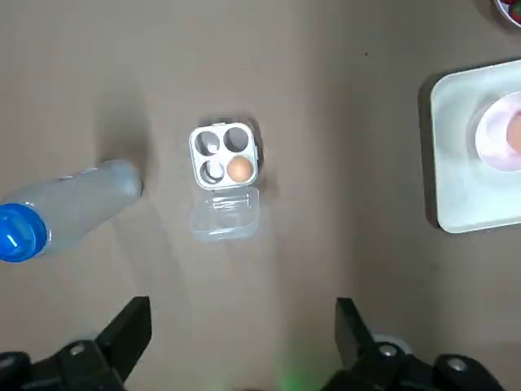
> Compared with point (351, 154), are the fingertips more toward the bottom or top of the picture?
Bottom
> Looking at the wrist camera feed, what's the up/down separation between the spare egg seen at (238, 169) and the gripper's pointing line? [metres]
Up by 0.056 m
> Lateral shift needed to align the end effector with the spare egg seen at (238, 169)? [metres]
Left by 0.033 m
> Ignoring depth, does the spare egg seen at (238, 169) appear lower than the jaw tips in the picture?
No
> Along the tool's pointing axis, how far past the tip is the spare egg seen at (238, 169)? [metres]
0.342 m
